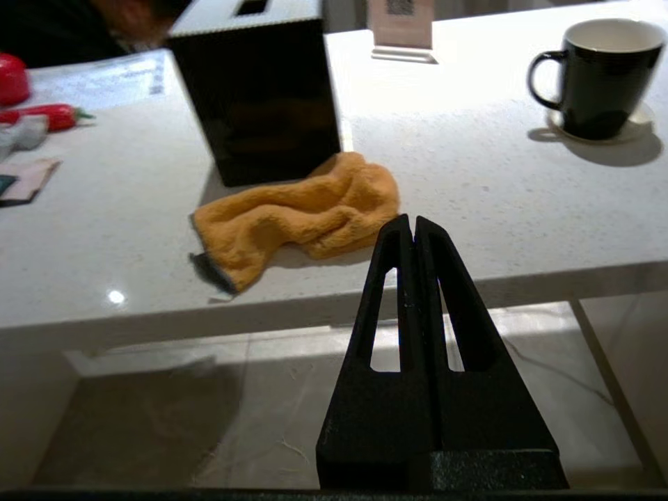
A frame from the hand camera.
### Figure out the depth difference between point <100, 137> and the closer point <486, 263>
~0.254 m

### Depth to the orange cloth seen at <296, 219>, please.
~0.371 m

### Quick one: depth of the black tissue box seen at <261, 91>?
~0.405 m

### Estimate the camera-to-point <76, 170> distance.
~0.552 m

